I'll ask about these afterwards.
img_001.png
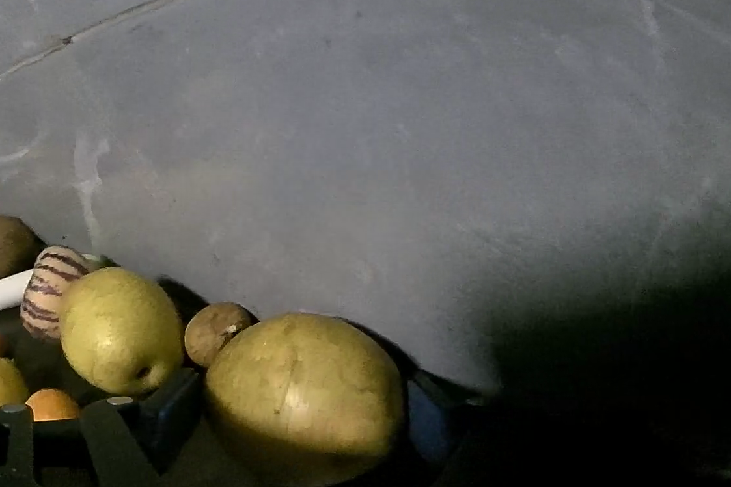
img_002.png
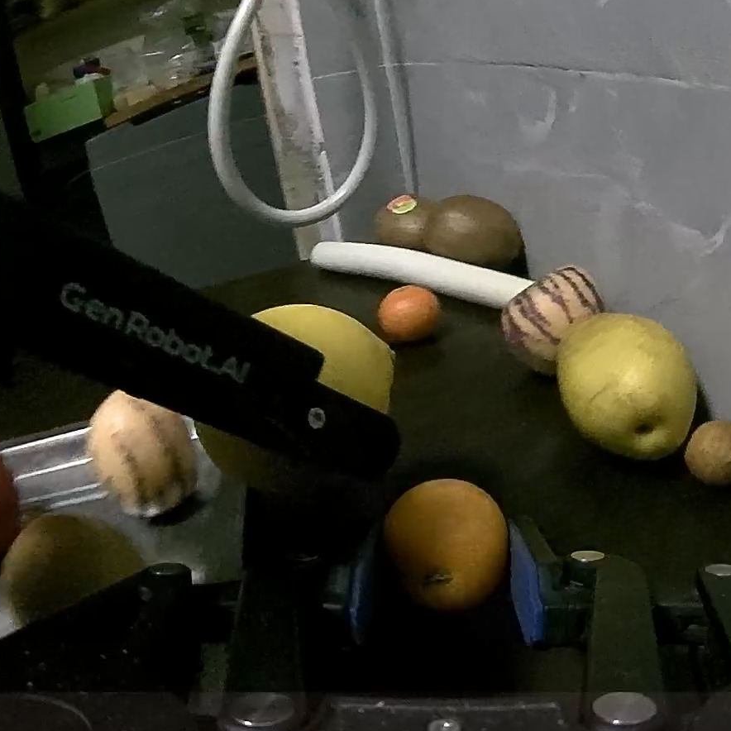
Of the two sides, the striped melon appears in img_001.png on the left.
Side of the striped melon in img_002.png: right.
